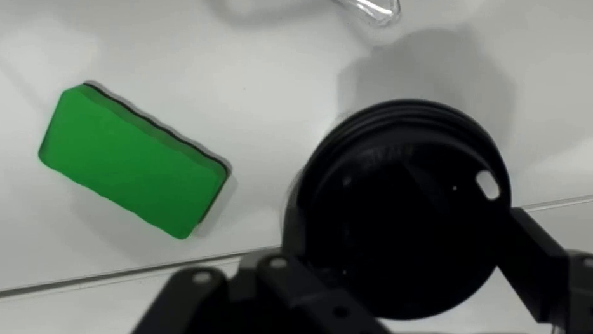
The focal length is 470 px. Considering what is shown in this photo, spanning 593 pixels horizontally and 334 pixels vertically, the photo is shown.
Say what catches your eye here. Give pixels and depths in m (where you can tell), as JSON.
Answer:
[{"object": "black lid", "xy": [407, 185]}, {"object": "green eraser", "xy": [135, 160], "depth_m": 0.288}]

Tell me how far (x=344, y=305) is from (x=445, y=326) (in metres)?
0.27

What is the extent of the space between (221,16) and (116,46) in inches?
2.61

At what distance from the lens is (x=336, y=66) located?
10.74 inches

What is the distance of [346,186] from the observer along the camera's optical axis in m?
0.16

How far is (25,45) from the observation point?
28.7 cm

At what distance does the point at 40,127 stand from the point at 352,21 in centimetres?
20.7

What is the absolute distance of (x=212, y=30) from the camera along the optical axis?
27.3 cm

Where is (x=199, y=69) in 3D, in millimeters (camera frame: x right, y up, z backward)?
(-58, 58, -281)

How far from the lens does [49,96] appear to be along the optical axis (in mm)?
298

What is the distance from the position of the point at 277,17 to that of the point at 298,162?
0.09 m

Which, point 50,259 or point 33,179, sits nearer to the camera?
point 33,179

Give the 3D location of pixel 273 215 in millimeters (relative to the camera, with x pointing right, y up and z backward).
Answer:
(-15, -33, -313)

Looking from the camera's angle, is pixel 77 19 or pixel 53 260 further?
pixel 53 260

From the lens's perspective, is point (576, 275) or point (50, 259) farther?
point (50, 259)

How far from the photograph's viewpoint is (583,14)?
0.821ft

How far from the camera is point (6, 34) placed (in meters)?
0.29

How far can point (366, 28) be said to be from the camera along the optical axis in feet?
0.86
